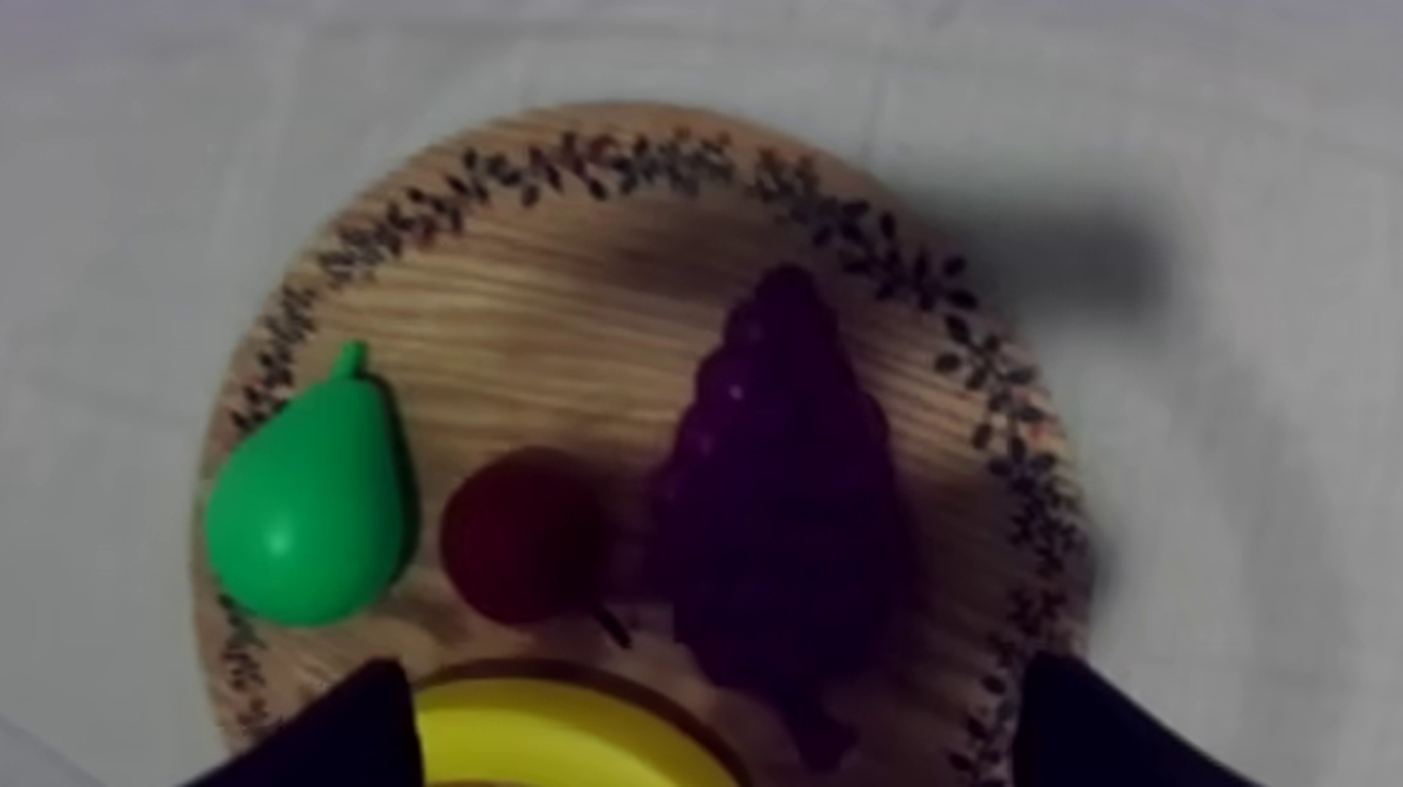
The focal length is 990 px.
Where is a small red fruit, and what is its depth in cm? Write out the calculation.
Pixel: (526, 536)
Edge pixels: (513, 453), (536, 620)
Span in the image = √((536 − 513)² + (620 − 453)²) = 169 px
True span ≈ 4.8 cm
Distance from the camera = focal length × true span ÷ span in the image = 990 × 4.8 ÷ 169 = 28.1 cm
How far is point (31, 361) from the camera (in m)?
0.358
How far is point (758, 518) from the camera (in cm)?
24.0
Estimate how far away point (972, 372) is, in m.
0.271
